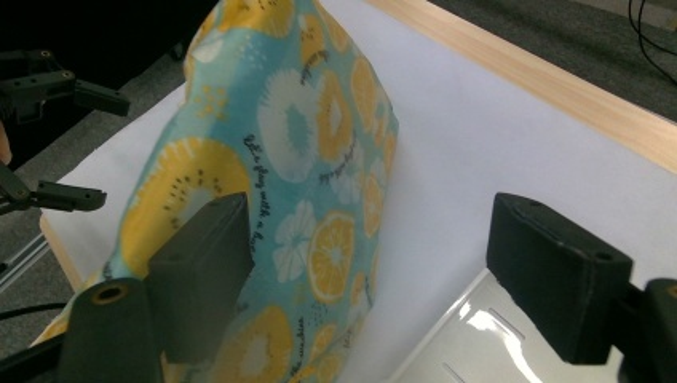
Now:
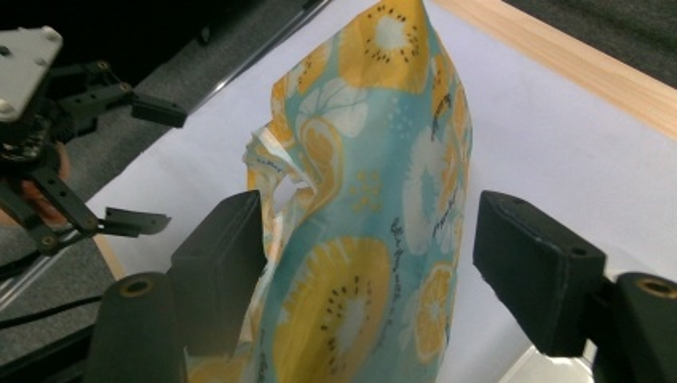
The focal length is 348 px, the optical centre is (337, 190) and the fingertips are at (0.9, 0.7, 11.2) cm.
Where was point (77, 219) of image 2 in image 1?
[7, 190]
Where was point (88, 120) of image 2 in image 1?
[30, 105]
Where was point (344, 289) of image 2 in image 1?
[187, 178]
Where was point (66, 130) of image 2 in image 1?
[4, 109]
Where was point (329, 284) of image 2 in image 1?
[174, 174]
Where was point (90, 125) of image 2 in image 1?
[33, 111]
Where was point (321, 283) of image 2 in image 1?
[167, 173]
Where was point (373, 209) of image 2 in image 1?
[218, 117]
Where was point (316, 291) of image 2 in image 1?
[162, 179]
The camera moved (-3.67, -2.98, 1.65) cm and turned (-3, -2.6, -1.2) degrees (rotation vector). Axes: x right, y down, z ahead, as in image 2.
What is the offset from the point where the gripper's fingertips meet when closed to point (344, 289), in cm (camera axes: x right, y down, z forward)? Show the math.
Same point in image 1: (187, 178)
Lens distortion: small
Without the rotation = (187, 178) rotated by (3, 2.6, 1.2) degrees = (205, 157)
Parallax in x = 205 − 344 = -139 px
Pixels from centre = 205 − 337 = -132 px
Depth = (focal length × move right − pixels from centre × move ahead) ÷ parallax = (348 × (-3.67) − (-132) × 1.65) ÷ (-139) = (-1277.16 − (-217.8)) ÷ (-139) = -1059.36 ÷ (-139) = 7.6 cm
Right of the camera = (x − centre x) × depth ÷ focal length = (344 − 337) × 7.6 ÷ 348 = 0.2 cm
Down from the camera = (y − centre y) × depth ÷ focal length = (289 − 190) × 7.6 ÷ 348 = 2.2 cm
Offset = (right, down, depth) − fingertips = (0.2, 2.2, 7.6) − (0.9, 0.7, 11.2) = (-0.7, 1.5, -3.6) cm
Between the fingers? maybe
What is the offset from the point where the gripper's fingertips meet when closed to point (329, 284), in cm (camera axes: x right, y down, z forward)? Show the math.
Same point in image 1: (174, 174)
Lens distortion: small
Without the rotation = (174, 174) rotated by (3, 2.6, 1.2) degrees = (193, 153)
Parallax in x = 193 − 329 = -136 px
Pixels from centre = 193 − 337 = -144 px
Depth = (focal length × move right − pixels from centre × move ahead) ÷ parallax = (348 × (-3.67) − (-144) × 1.65) ÷ (-136) = (-1277.16 − (-237.6)) ÷ (-136) = -1039.56 ÷ (-136) = 7.6 cm
Right of the camera = (x − centre x) × depth ÷ focal length = (329 − 337) × 7.6 ÷ 348 = -0.2 cm
Down from the camera = (y − centre y) × depth ÷ focal length = (284 − 190) × 7.6 ÷ 348 = 2.1 cm
Offset = (right, down, depth) − fingertips = (-0.2, 2.1, 7.6) − (0.9, 0.7, 11.2) = (-1.1, 1.4, -3.6) cm
Between the fingers? maybe
